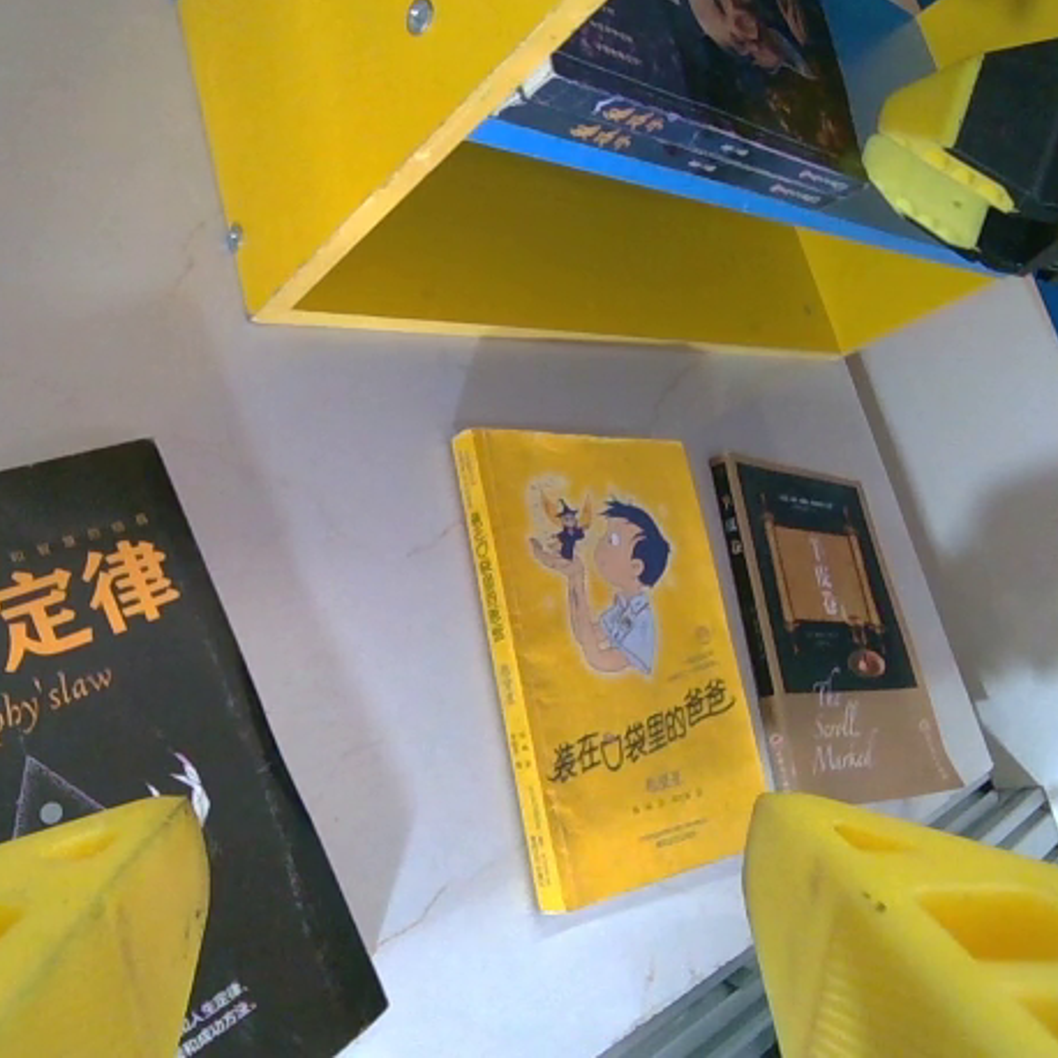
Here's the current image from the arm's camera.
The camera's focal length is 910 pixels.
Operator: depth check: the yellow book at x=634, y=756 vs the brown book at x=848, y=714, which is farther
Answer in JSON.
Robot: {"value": "brown book"}
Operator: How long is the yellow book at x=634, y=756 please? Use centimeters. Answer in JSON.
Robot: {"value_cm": 20.7}
